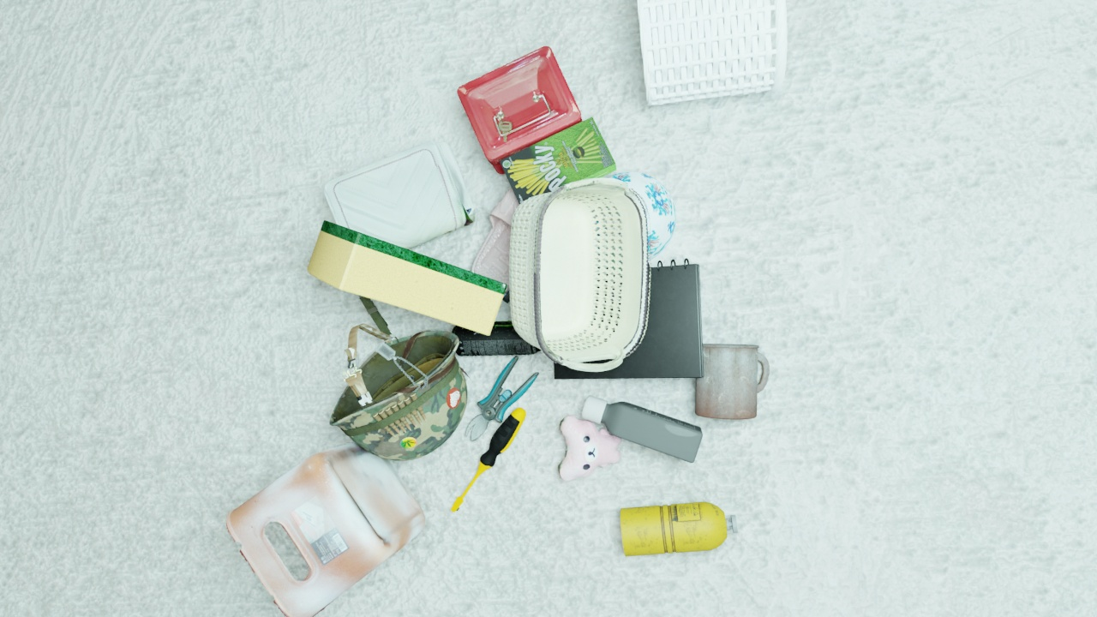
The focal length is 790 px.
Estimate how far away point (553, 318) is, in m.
1.189
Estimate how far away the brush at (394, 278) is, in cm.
110.8
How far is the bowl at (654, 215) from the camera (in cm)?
116.9
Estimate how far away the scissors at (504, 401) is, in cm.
121.7
